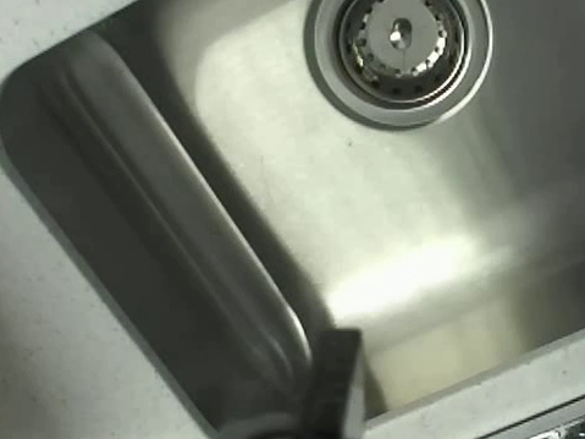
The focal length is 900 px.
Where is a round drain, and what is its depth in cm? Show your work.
Pixel: (398, 21)
Opposite edges: (309, 37), (490, 37)
Apparent size = 490 − 309 = 181 px
True size ≈ 11.9 cm
Depth = focal length × true size ÷ apparent size = 900 × 11.9 ÷ 181 = 59.2 cm
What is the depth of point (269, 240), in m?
0.634
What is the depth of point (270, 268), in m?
0.639
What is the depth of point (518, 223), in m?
0.637
